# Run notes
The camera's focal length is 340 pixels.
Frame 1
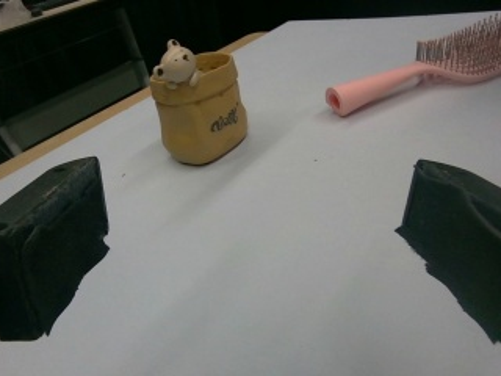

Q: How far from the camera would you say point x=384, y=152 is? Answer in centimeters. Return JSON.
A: {"answer_cm": 27.9}
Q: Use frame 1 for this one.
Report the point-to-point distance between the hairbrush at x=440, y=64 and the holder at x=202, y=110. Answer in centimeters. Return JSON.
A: {"answer_cm": 24.5}
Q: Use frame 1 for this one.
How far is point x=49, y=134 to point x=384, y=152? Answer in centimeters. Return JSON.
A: {"answer_cm": 171.5}
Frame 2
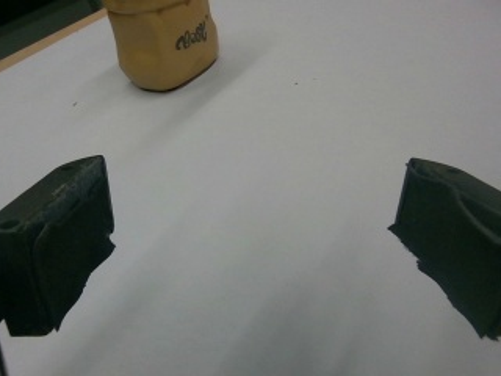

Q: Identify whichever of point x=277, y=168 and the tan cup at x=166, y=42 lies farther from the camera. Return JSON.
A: {"answer": "tan cup at x=166, y=42"}
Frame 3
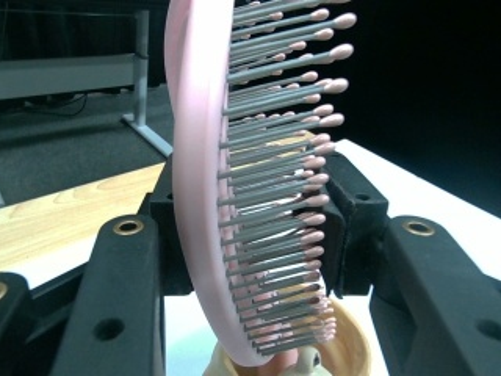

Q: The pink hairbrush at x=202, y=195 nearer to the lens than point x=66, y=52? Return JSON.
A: {"answer": true}
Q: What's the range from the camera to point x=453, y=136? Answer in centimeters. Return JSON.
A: {"answer_cm": 90.1}
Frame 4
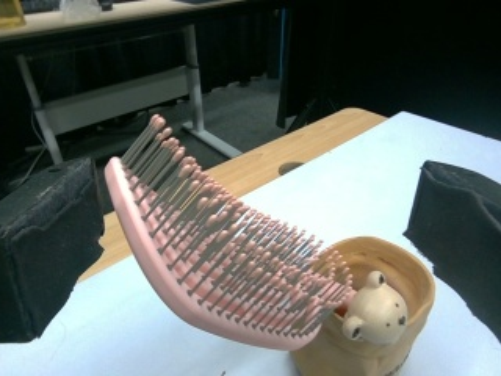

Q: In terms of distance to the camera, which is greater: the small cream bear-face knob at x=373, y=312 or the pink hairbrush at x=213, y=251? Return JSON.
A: {"answer": "small cream bear-face knob"}
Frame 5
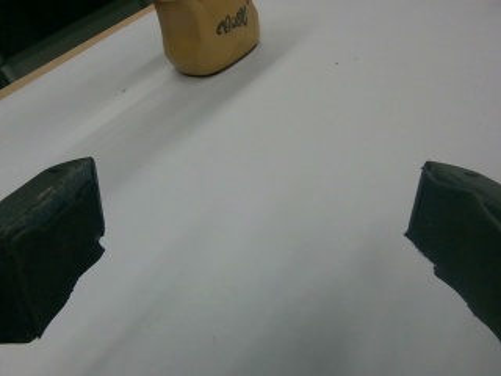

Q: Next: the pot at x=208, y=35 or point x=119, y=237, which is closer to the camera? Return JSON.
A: {"answer": "point x=119, y=237"}
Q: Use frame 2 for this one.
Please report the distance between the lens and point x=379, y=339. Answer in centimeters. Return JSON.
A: {"answer_cm": 12.7}
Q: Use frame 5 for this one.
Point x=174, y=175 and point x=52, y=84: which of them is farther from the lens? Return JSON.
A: {"answer": "point x=52, y=84"}
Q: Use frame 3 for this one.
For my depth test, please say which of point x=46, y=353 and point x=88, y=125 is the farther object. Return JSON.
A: {"answer": "point x=88, y=125"}
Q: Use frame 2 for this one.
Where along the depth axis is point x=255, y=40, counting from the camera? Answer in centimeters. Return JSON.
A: {"answer_cm": 31.2}
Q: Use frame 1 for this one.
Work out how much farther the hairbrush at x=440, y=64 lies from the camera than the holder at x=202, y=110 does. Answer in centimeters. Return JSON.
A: {"answer_cm": 6.5}
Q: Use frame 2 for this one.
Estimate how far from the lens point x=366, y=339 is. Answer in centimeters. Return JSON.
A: {"answer_cm": 12.7}
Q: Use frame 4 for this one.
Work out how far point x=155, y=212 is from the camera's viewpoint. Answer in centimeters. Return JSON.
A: {"answer_cm": 9.8}
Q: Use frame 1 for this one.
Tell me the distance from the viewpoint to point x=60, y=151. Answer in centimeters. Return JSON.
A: {"answer_cm": 39.7}
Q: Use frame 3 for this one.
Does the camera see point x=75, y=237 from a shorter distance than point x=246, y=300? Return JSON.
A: {"answer": false}
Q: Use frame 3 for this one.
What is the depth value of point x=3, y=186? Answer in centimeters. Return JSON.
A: {"answer_cm": 122.3}
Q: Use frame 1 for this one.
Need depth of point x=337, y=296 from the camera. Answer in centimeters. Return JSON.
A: {"answer_cm": 18.4}
